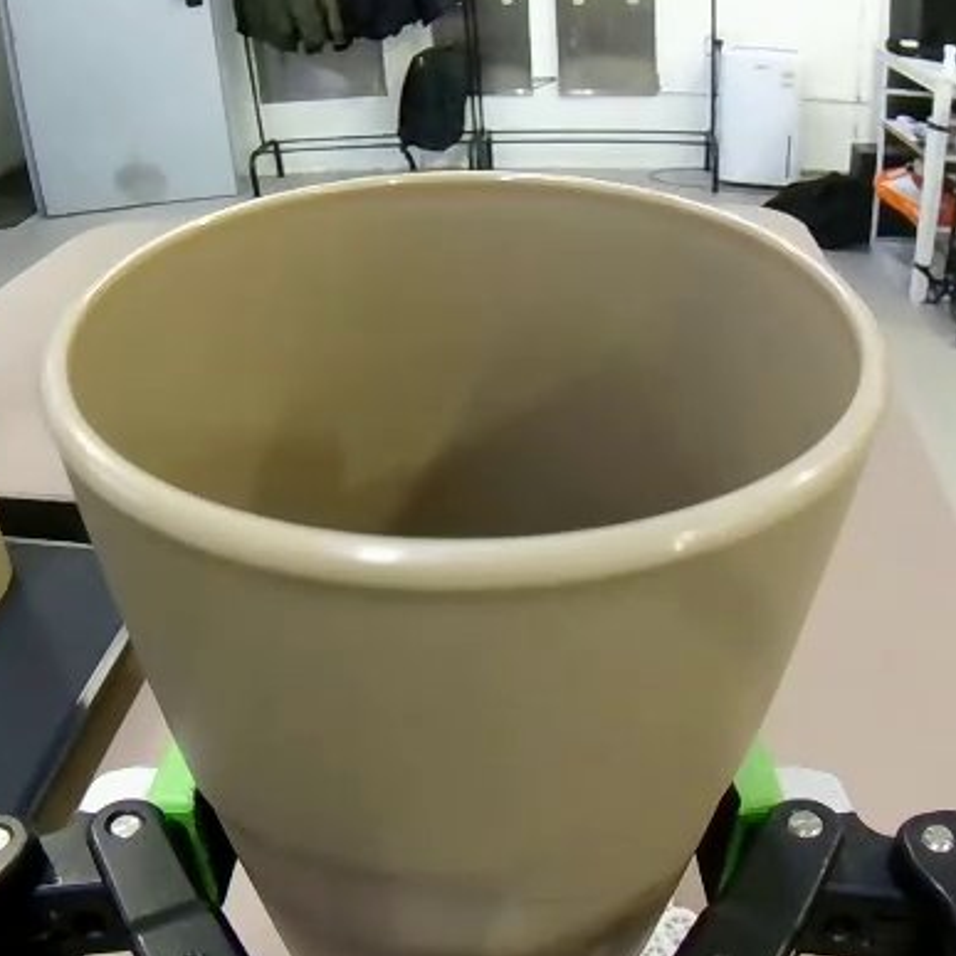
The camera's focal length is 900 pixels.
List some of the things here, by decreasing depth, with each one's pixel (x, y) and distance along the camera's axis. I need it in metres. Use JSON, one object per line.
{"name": "black bag", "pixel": [433, 95], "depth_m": 3.457}
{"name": "black bag", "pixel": [836, 208], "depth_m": 2.846}

